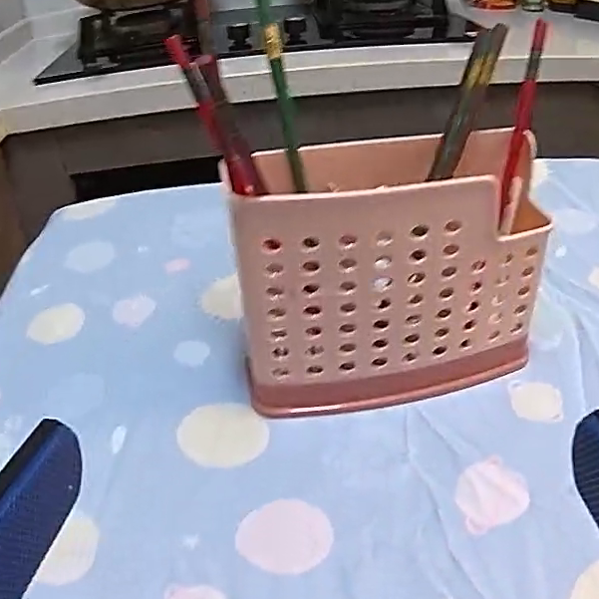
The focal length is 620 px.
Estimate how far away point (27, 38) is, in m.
1.222
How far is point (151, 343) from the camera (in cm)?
42.3
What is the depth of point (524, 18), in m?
1.147
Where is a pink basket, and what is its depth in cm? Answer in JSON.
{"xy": [383, 287], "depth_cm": 32.7}
